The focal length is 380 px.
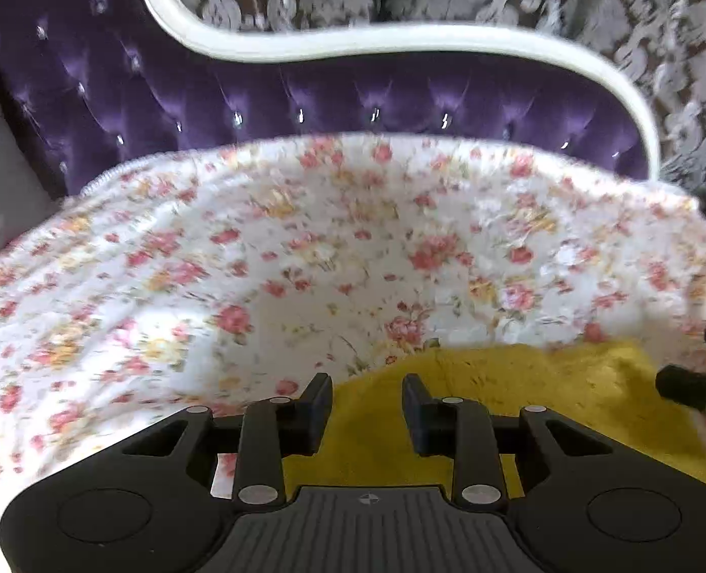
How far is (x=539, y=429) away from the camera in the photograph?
0.078 m

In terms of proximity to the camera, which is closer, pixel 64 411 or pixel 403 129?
pixel 64 411

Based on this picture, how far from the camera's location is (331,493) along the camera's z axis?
0.060 metres

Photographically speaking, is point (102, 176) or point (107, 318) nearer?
point (107, 318)

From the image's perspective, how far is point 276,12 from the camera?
0.446m

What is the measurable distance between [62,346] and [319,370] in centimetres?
20.4

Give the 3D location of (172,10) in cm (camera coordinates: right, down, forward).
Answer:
(-27.3, -41.4, 40.4)

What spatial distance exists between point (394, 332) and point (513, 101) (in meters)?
0.395

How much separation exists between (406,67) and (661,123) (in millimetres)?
470

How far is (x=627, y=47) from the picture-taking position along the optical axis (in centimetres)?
38.6

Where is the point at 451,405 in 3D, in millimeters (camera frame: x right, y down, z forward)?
(27, 33, 98)

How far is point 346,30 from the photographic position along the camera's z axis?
43.6cm

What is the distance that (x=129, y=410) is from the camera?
0.603ft

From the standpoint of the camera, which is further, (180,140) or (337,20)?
(180,140)

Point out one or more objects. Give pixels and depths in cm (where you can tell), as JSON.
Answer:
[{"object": "floral bedspread", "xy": [322, 243], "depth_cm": 30.9}, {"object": "purple tufted headboard", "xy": [373, 106], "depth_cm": 46.2}, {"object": "yellow knitted garment", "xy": [551, 405]}]

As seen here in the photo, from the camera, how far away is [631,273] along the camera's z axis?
30.0 cm

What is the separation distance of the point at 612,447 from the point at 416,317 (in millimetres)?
188

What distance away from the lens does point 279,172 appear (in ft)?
1.353
